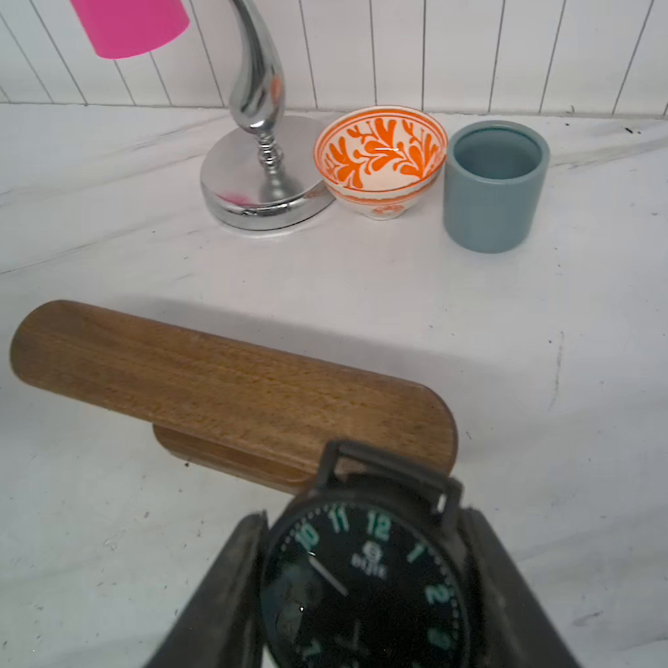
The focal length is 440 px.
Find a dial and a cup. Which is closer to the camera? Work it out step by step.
Dial: at (362, 604), depth ≈ 6.8 cm
Cup: at (499, 155), depth ≈ 36.5 cm
Compare the depths: 6.8 < 36.5
Closer to the camera: dial
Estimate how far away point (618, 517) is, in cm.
25.0
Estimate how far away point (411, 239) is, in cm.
39.2
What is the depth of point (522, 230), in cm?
35.6
